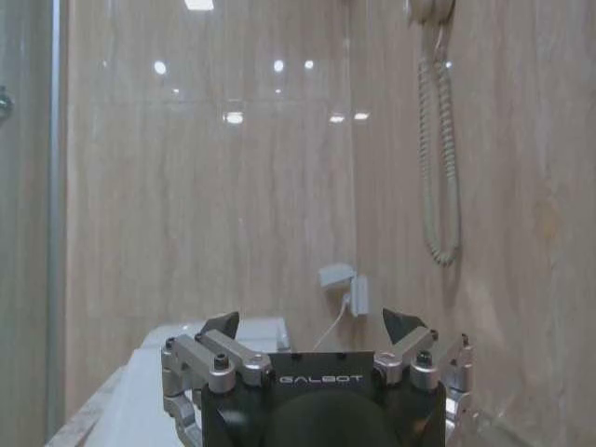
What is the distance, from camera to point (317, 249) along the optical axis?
3.343 feet

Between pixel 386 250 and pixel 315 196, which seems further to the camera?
pixel 315 196

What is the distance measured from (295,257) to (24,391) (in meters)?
0.881

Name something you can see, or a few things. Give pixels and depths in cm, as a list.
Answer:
- wall plug [360,295]: 95.0 cm

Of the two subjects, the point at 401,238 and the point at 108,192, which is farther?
the point at 108,192

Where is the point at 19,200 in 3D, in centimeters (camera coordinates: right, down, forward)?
(-91.1, -6.9, 95.8)

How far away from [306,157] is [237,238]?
325 millimetres

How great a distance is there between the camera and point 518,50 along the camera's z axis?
288 mm

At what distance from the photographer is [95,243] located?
1.036 m

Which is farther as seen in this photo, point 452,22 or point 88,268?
point 88,268

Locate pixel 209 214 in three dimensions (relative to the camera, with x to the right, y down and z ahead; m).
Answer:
(-0.330, -0.039, 1.068)

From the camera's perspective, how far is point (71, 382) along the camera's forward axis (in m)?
0.971

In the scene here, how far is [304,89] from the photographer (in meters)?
1.095

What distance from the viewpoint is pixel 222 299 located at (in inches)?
41.65

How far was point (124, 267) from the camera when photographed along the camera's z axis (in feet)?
3.402

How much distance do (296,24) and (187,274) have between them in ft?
2.607

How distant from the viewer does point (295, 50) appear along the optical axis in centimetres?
111.3

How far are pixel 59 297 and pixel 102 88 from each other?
0.564 m
